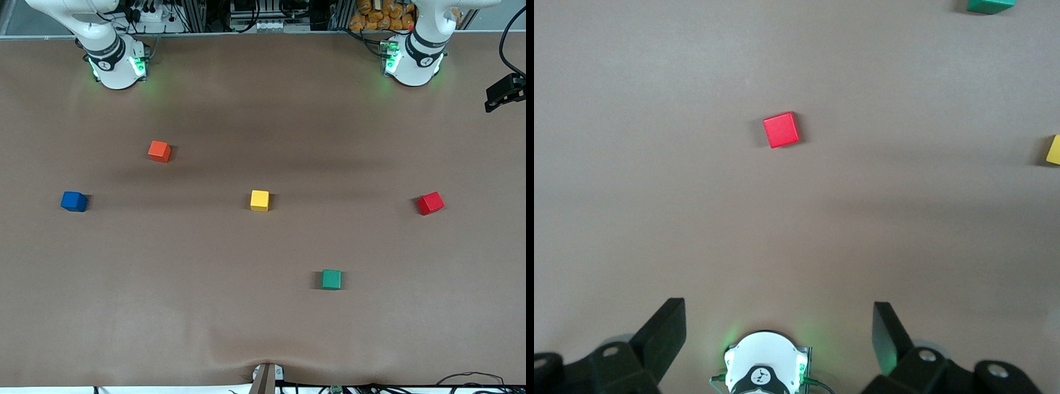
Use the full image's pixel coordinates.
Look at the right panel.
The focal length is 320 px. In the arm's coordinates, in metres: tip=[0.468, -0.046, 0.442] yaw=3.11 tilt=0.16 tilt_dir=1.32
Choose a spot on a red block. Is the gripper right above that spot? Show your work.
Red block: pixel (781, 130)
Spot straight below the gripper: (802, 175)
Offset right in the picture: about -0.031 m
Offset up in the picture: about 0.086 m
Picture right, in the arm's axes = (cos(yaw), sin(yaw)) = (cos(3.11), sin(3.11)) = (-1.000, 0.032)
Picture up, in the arm's axes = (-sin(yaw), cos(yaw)) = (-0.032, -1.000)
Move = offset right * picture right + offset up * picture up = -0.031 * (-1.000, 0.032) + 0.086 * (-0.032, -1.000) = (0.028, -0.087) m
New position = tip + move = (0.468, -0.046) + (0.028, -0.087) = (0.496, -0.133) m
Length of the move = sqrt(0.028^2 + (-0.087)^2) = 0.091 m
Lined up (within 0.02 m)? 0.091 >= 0.02, so no
